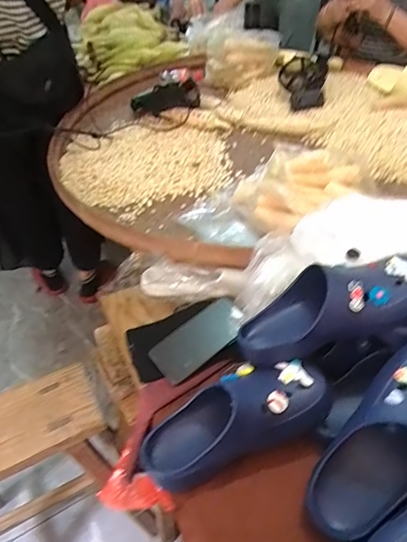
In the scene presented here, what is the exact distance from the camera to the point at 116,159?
117.7cm

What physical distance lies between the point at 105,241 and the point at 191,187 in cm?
93.0

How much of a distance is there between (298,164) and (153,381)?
497 millimetres

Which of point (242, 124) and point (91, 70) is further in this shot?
point (91, 70)

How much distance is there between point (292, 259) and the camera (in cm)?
66.5

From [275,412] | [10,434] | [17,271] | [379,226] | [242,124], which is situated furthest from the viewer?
[17,271]

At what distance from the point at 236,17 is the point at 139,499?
1792mm

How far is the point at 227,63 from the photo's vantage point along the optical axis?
1.48 meters

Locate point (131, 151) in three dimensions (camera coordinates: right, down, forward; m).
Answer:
(-0.207, -0.342, 1.213)

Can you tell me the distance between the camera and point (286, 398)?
1.828ft

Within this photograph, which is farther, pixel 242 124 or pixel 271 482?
pixel 242 124

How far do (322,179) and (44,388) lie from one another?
2.322ft

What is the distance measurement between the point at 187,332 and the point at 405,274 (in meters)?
0.35

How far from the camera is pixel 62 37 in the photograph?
113.9 cm

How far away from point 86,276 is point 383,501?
1.52 m

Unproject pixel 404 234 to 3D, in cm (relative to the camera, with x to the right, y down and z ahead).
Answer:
(32.3, -5.8, 67.8)

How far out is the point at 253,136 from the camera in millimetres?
1259

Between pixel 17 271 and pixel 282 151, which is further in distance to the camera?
pixel 17 271

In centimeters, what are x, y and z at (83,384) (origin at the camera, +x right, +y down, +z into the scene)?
(-24.7, 23.5, 87.2)

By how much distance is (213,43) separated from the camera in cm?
157.0

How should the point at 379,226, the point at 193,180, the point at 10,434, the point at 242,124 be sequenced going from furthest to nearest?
the point at 242,124
the point at 193,180
the point at 10,434
the point at 379,226

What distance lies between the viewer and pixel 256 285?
0.66 meters

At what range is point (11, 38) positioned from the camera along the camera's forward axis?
1.15m
